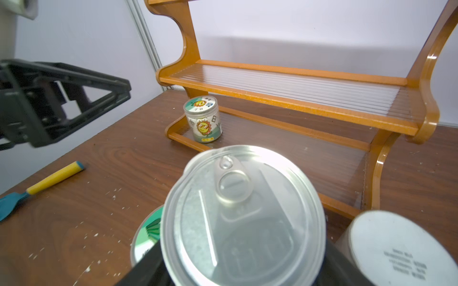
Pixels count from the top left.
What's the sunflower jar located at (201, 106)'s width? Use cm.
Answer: 7.8 cm.
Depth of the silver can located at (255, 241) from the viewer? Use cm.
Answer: 7.2 cm.
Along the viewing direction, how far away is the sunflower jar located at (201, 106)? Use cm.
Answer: 38.6 cm.
